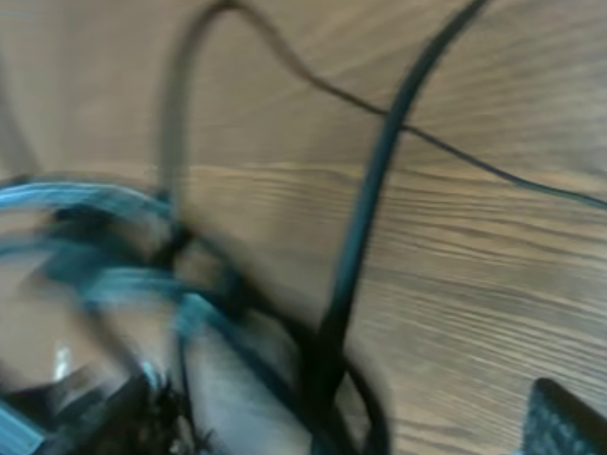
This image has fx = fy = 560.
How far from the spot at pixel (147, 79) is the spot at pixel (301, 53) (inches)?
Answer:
12.3 in.
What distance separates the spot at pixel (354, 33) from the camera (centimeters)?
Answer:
41.0 cm.
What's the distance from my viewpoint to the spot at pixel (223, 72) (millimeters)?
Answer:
562 mm.
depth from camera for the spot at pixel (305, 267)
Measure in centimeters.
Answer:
46.4 cm.
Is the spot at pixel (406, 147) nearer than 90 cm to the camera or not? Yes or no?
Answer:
Yes.
